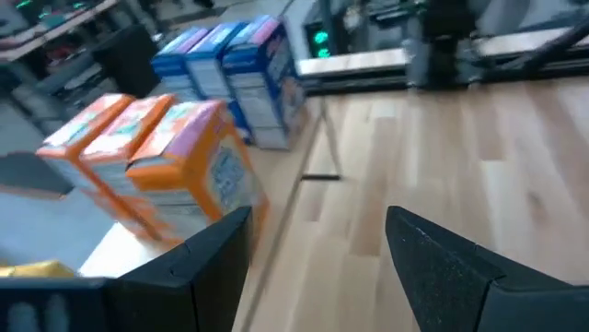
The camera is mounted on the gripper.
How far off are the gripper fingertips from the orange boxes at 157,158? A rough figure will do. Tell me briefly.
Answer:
4 in from the fingertips.
